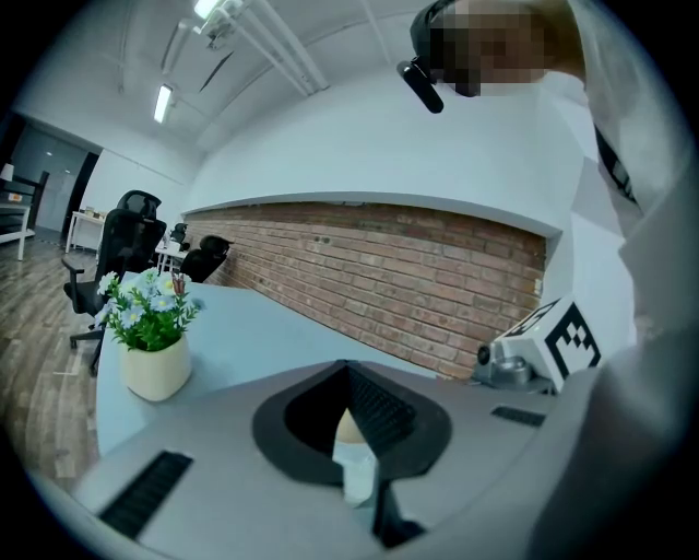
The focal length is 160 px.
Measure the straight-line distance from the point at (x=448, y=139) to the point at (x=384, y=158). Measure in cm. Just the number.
32.0
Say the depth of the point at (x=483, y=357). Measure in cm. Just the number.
11.6
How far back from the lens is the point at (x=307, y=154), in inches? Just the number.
35.9
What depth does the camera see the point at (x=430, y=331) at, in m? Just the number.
0.621
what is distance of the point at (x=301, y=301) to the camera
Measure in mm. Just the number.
917
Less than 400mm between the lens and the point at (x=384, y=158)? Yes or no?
no
